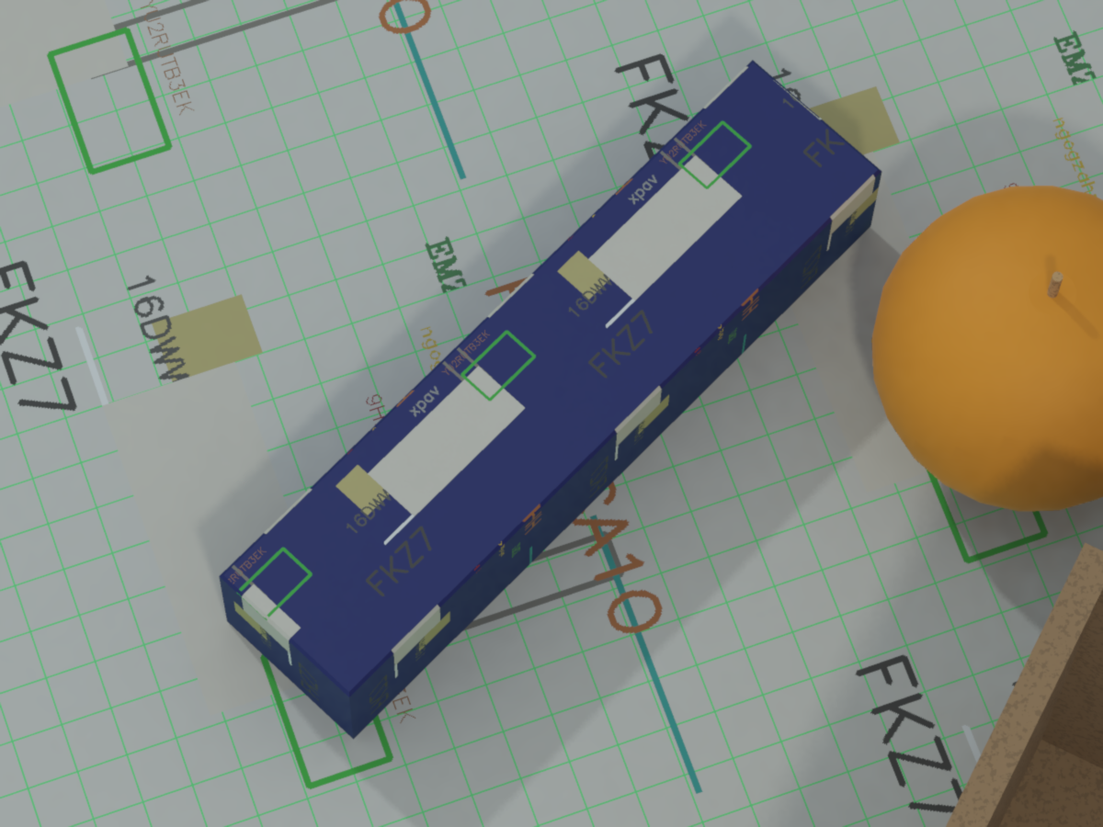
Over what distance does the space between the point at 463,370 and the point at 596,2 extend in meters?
0.125

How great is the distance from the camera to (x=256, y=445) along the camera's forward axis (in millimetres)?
1125

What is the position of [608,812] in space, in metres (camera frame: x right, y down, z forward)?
(0.013, 0.095, 1.094)

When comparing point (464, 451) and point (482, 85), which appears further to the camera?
point (482, 85)

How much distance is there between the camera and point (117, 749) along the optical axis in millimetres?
1098

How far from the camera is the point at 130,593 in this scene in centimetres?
111.2

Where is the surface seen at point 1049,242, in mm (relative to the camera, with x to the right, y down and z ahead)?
(116, -40, 1070)

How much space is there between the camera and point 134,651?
1.106 m

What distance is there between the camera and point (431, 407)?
109.0 centimetres

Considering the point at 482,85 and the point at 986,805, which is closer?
the point at 986,805

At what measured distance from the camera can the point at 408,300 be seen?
3.736ft

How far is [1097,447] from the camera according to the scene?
3.509ft

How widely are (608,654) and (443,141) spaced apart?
141mm

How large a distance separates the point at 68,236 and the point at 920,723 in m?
0.244

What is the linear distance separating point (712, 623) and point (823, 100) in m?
0.142

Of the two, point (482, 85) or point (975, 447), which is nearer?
point (975, 447)

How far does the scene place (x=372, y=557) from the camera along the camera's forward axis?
3.534 feet
